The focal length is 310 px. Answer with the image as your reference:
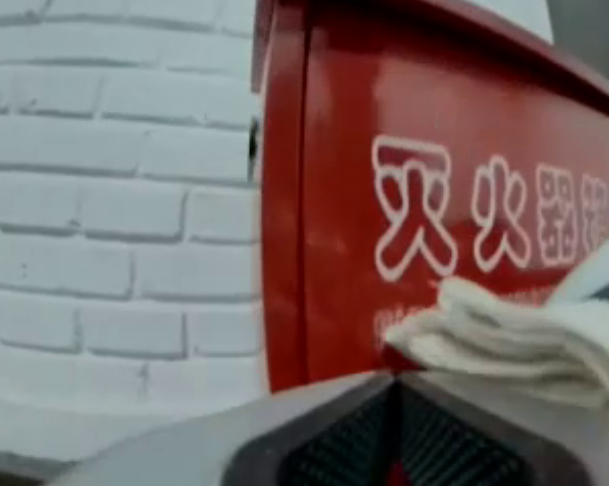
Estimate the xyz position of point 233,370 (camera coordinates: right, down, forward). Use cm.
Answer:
(-8.6, 14.9, 35.8)

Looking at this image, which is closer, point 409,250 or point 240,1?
point 409,250

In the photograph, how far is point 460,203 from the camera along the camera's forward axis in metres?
0.15

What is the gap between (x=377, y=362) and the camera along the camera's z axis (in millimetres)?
138

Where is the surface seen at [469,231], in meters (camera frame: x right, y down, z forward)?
(0.088, -0.005, 0.150)

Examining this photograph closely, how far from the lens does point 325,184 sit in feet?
0.45

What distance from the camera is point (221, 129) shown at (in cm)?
35.2

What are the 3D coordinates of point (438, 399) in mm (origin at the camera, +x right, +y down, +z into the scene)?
(38, 48, 82)

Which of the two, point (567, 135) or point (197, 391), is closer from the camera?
point (567, 135)

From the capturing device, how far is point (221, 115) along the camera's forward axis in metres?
0.35

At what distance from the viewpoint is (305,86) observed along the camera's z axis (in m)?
0.14

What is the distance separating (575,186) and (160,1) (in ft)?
1.66

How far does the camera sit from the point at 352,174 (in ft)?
0.46

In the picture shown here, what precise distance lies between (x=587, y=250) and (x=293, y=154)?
0.757 ft

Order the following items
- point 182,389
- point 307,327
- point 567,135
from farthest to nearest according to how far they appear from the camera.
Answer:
1. point 182,389
2. point 567,135
3. point 307,327

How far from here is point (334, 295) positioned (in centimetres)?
13.6

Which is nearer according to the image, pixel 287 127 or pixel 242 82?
pixel 287 127

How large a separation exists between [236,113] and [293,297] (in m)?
0.29

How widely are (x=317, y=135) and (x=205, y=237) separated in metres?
0.25

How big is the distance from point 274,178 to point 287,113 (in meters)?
0.03

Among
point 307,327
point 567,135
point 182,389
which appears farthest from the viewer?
point 182,389

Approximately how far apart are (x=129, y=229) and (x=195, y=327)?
130mm

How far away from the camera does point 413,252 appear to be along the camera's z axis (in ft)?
0.47
